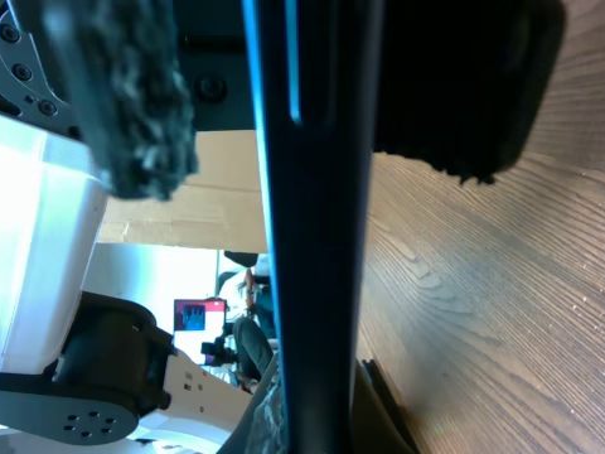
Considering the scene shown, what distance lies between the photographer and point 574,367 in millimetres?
275

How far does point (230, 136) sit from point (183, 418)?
67.2 centimetres

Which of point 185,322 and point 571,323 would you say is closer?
point 571,323

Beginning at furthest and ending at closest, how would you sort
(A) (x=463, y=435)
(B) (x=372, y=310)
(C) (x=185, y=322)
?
(C) (x=185, y=322), (B) (x=372, y=310), (A) (x=463, y=435)

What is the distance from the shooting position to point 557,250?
295 mm

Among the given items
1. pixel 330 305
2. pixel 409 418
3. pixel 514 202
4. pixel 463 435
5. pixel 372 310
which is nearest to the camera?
pixel 330 305

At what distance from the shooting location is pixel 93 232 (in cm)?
23.1

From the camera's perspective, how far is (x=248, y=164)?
3.042 feet

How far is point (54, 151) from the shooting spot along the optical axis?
0.193 meters

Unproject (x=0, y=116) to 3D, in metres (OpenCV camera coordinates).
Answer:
(-0.124, -0.046, 0.176)

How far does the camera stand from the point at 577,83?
0.282 metres

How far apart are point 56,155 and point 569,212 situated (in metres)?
0.323

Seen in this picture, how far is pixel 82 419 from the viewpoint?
0.946 feet

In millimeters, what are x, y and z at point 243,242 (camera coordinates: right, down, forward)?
(-136, 37, 979)

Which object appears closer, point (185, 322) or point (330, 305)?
point (330, 305)

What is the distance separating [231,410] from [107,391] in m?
0.123

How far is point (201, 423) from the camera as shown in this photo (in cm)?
34.4

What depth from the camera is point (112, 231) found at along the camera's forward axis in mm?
926

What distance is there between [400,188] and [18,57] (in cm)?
48.9

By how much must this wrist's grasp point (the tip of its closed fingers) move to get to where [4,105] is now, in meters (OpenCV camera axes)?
(-0.128, -0.084, 0.080)

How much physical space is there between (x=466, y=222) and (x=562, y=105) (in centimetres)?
15.1

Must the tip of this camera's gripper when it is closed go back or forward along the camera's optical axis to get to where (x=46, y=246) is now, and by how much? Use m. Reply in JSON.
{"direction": "forward", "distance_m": 0.127}

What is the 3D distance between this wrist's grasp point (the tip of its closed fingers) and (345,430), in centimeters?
3.0

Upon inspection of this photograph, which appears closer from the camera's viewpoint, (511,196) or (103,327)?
(103,327)

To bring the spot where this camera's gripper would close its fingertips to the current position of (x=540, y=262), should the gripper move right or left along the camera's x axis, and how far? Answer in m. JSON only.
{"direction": "right", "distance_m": 0.183}

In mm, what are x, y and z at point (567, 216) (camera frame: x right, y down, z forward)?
(196, -8, 287)

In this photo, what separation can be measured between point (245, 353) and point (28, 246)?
80.02 inches
